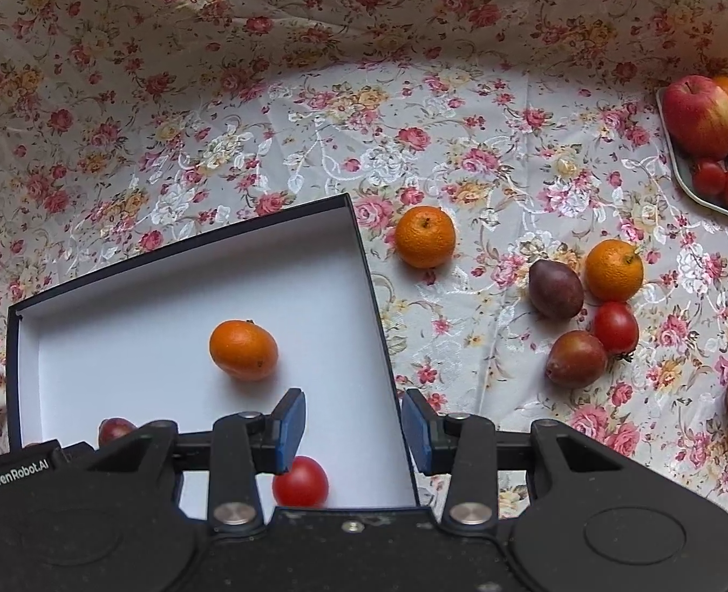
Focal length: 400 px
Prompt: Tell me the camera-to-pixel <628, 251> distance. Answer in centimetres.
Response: around 22.3 cm

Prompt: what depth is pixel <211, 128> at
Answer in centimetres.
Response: around 34.7 cm

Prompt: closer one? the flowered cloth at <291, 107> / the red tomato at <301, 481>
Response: the red tomato

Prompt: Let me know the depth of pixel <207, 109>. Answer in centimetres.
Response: around 35.7 cm

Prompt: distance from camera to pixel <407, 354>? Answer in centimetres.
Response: around 25.5 cm

